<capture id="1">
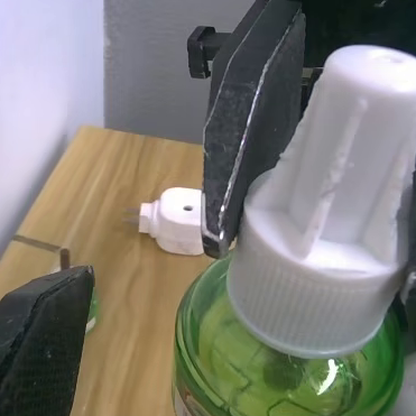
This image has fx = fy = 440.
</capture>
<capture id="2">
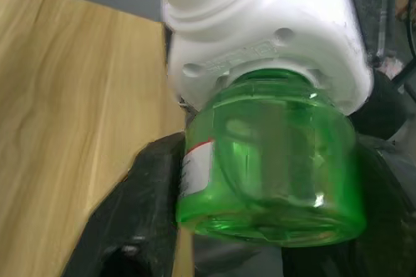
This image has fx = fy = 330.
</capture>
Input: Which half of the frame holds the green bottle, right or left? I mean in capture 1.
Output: right
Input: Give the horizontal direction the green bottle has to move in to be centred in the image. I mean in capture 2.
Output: left
